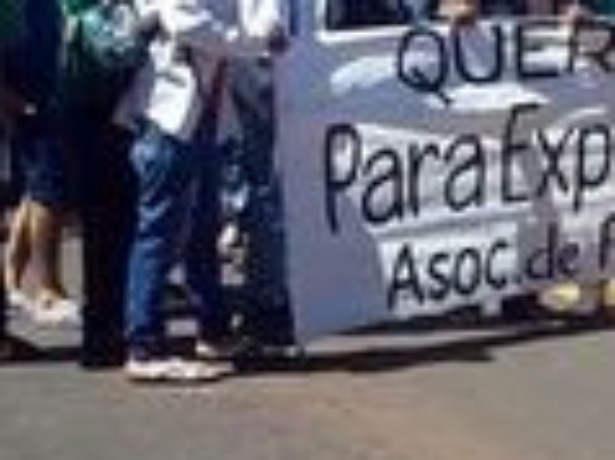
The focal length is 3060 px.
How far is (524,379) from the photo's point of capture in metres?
9.54

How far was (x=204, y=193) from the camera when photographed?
9771 mm

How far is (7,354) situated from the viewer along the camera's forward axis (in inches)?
401

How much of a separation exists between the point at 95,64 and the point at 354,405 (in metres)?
1.61

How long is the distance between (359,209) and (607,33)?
1264mm

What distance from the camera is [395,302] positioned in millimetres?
10472

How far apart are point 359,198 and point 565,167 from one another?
3.08ft

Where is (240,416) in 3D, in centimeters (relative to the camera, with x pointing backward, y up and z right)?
(-898, -54, -19)

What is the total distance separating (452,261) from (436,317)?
12.8 inches

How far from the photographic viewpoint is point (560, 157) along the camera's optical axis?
35.7 feet

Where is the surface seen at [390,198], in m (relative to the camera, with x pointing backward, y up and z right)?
(-10.42, 0.10, 0.28)

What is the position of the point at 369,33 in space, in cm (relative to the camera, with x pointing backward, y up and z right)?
(-1040, 66, 21)

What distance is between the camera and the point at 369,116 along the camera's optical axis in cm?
1036

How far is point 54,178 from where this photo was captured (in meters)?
10.7

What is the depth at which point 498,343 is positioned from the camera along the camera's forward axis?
33.9ft

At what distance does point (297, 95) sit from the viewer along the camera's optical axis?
1013 centimetres
